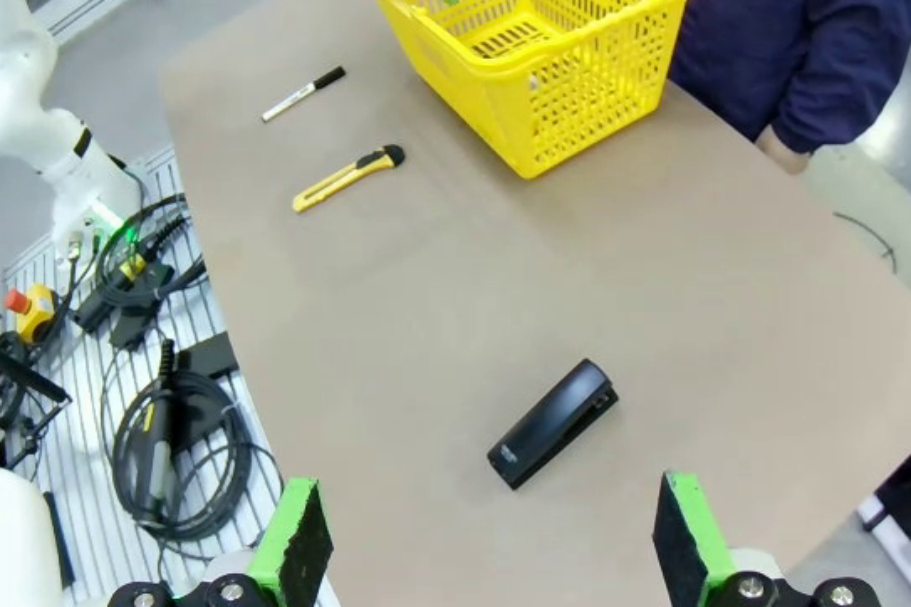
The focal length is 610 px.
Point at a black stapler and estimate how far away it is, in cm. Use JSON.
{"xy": [581, 398], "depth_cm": 45.9}
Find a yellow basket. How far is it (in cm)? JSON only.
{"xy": [552, 49], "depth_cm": 47.5}
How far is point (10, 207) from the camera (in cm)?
248.9
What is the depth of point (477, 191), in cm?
65.5
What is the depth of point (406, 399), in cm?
54.4
